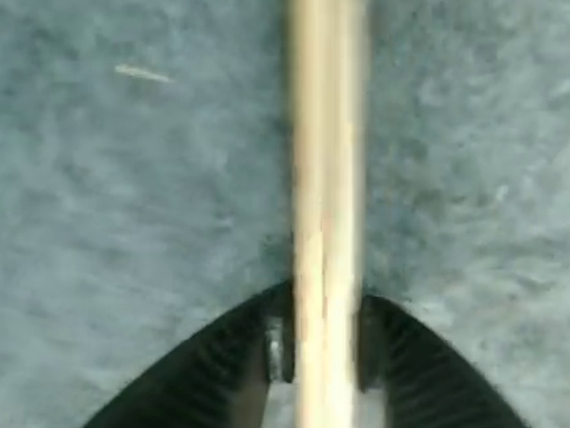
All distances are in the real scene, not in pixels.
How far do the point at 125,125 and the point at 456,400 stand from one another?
0.232 feet

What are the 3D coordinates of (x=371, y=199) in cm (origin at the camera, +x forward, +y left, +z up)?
(11.3, -1.6, 0.3)

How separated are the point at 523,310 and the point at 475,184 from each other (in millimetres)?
28

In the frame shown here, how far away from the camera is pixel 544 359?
0.12 metres

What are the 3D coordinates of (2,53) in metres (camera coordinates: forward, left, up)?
(0.102, 0.045, 0.026)

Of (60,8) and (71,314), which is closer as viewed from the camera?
(60,8)

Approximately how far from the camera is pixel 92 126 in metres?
0.11

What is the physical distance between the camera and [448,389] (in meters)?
0.10

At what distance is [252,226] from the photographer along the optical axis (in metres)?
0.11

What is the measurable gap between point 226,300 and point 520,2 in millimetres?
74

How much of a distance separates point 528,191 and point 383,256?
2.9 centimetres

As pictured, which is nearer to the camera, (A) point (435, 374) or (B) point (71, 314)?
(A) point (435, 374)

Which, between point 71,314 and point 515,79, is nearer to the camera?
point 515,79

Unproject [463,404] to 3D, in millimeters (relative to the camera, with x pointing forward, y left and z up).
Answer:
(93, -27, -29)

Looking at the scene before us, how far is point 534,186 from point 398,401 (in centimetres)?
4.5

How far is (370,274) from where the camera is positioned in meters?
0.12

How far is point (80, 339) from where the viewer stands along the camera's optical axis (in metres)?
0.12

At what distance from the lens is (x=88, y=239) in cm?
11.5

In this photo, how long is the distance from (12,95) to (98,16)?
20 millimetres

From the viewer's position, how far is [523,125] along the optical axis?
10.3 cm

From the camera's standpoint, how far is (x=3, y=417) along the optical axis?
5.11 inches
